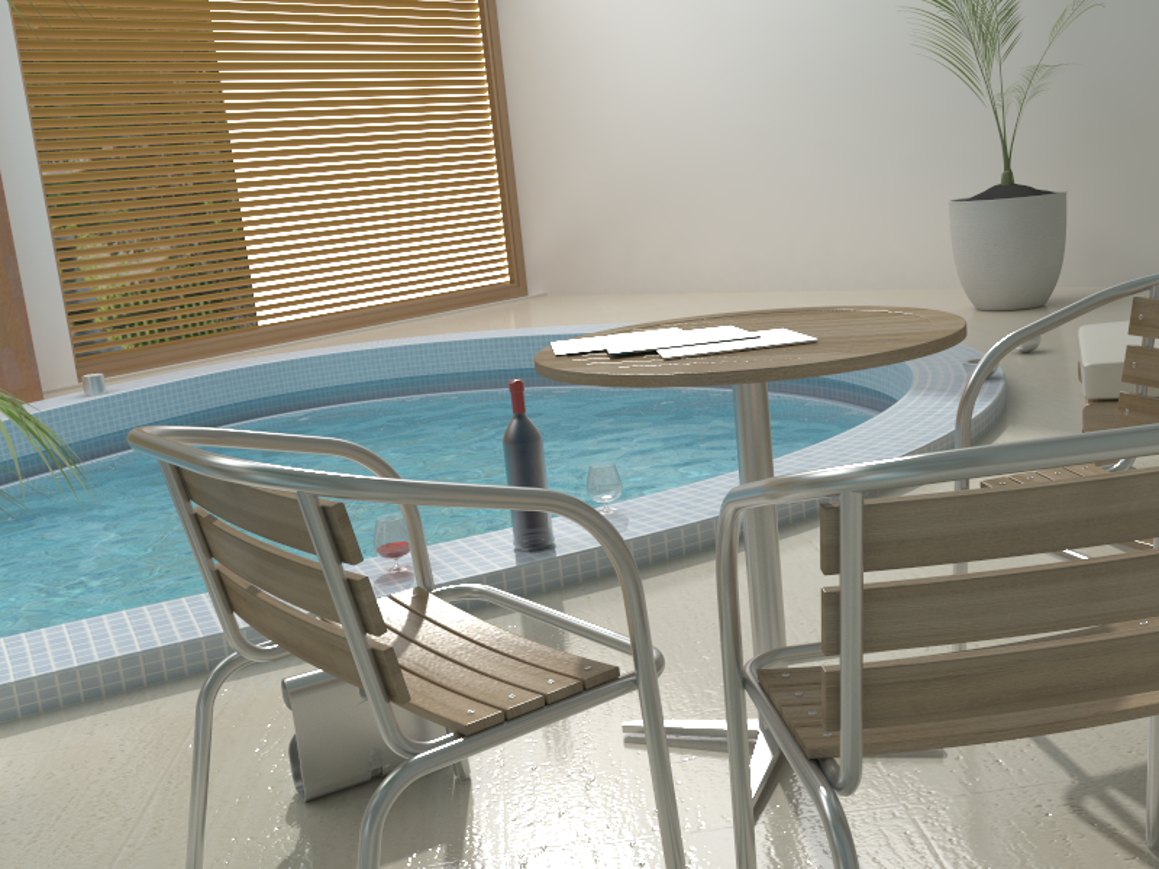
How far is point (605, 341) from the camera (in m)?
2.169
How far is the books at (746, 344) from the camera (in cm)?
202.7
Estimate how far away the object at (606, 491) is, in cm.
356.6
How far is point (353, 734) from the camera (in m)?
2.219
